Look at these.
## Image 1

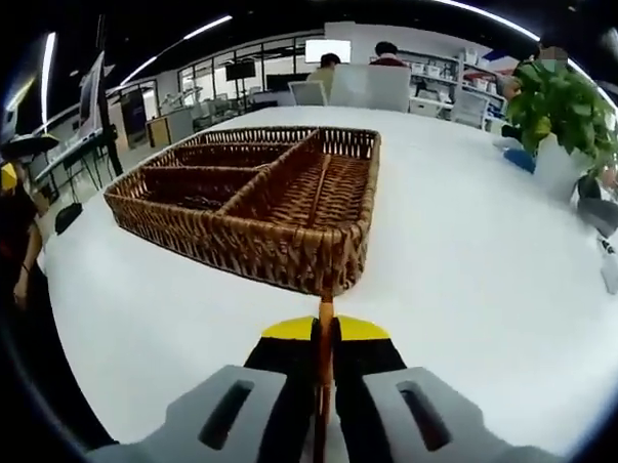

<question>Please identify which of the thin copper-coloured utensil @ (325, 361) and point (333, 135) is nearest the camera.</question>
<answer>The thin copper-coloured utensil @ (325, 361)</answer>
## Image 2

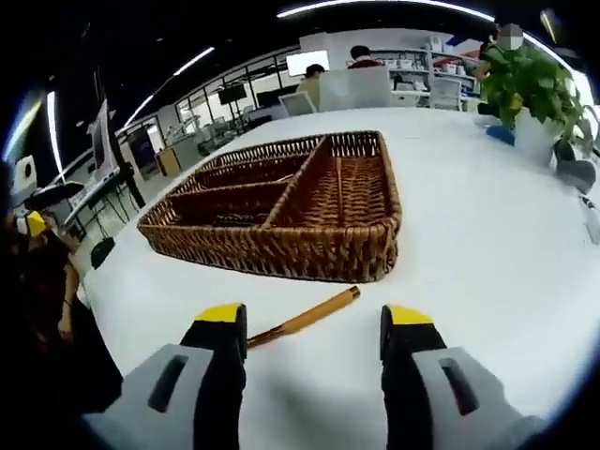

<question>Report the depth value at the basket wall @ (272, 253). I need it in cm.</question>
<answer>15.1 cm</answer>
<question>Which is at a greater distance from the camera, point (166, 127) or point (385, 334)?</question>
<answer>Point (166, 127)</answer>
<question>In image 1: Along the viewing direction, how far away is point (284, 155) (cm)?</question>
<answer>22.1 cm</answer>
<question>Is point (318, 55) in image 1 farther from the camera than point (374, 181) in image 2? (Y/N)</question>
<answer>Y</answer>
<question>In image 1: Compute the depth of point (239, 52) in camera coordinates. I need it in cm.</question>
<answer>390.7 cm</answer>
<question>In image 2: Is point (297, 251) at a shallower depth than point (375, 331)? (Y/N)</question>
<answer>N</answer>
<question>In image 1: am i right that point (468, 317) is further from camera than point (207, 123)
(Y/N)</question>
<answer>N</answer>
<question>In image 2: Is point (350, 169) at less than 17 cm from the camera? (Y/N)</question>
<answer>N</answer>
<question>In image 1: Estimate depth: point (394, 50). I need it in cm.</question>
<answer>143.4 cm</answer>
